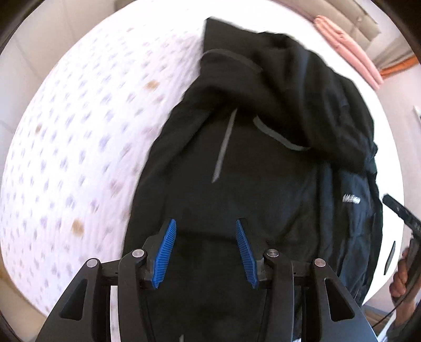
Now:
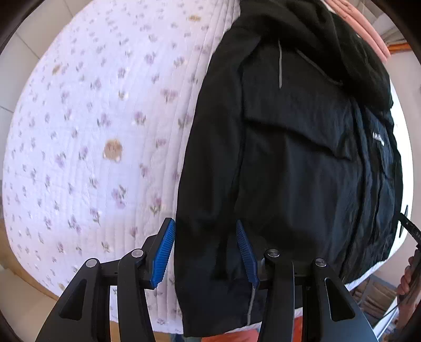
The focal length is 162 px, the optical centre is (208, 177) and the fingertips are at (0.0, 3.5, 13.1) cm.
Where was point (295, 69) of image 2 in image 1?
[242, 149]
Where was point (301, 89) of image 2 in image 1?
[243, 175]
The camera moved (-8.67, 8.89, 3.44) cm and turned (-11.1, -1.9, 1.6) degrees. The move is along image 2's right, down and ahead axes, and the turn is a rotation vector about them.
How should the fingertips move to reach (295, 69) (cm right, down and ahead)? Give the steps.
Same point in image 1: (242, 149)
Lens distortion: too large to triangulate
Depth ≈ 19.5 cm
Right of the camera ≈ 14.5 cm
Down from the camera ≈ -18.1 cm
From the fingertips = (right, down, depth) − fingertips = (14.5, -18.1, 19.5) − (0.0, 3.5, 13.1) = (14.5, -21.6, 6.4) cm
Between the fingers? no
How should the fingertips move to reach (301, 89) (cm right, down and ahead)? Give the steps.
Same point in image 1: (243, 175)
Lens distortion: too large to triangulate
Depth ≈ 19.3 cm
Right of the camera ≈ 14.6 cm
Down from the camera ≈ -13.8 cm
From the fingertips = (right, down, depth) − fingertips = (14.6, -13.8, 19.3) − (0.0, 3.5, 13.1) = (14.6, -17.3, 6.2) cm
Between the fingers? no
